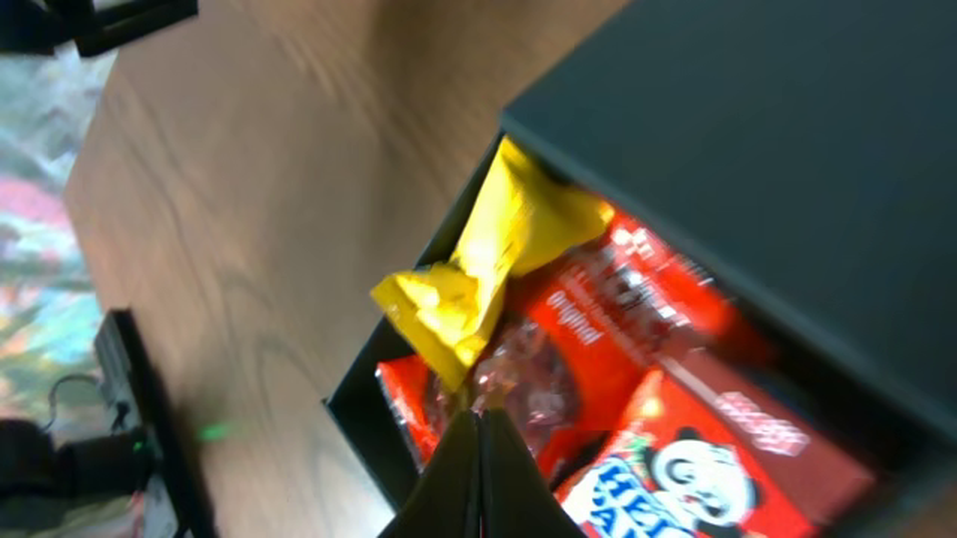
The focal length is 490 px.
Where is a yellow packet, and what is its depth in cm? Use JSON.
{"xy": [536, 217], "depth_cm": 21.6}
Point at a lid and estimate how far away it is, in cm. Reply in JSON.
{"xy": [749, 114], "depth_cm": 18.8}
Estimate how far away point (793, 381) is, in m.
0.193
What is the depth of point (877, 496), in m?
0.142
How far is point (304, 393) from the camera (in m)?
0.402
